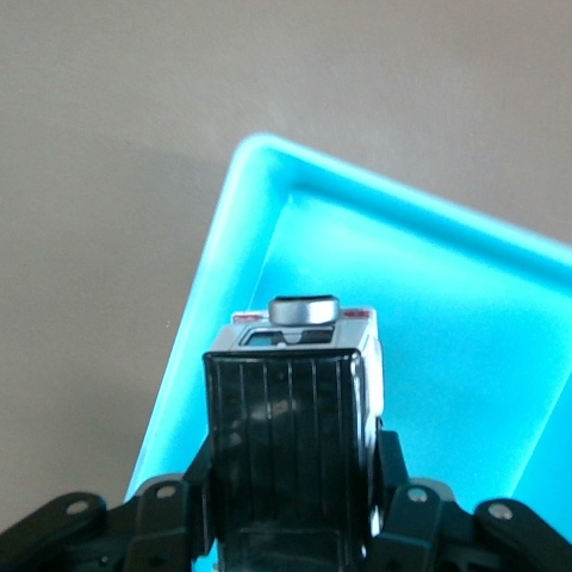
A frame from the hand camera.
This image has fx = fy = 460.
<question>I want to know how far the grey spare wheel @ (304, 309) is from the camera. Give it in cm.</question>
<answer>The camera is 14.4 cm from the grey spare wheel @ (304, 309).</answer>
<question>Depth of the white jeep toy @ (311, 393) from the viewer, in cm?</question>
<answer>It's roughly 12.2 cm from the lens.</answer>
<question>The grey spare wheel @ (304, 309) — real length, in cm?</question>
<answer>Approximately 2.3 cm.</answer>
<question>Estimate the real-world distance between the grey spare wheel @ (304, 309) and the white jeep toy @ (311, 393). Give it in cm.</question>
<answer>They're about 3.1 cm apart.</answer>
